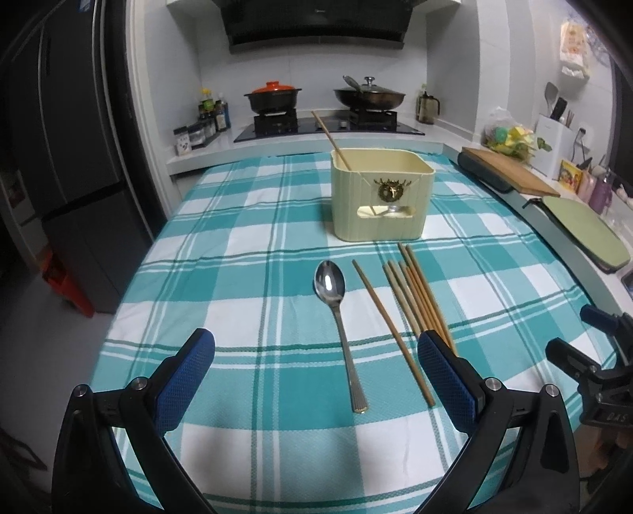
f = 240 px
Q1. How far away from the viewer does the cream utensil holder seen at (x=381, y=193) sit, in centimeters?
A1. 34

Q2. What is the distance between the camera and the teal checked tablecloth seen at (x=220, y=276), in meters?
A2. 0.35

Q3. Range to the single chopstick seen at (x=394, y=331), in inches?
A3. 10

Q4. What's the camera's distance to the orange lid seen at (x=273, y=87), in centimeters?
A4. 80

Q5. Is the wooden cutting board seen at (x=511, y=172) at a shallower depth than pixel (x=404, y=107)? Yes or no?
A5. Yes

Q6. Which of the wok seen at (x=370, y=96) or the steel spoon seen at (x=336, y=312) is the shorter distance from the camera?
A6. steel spoon

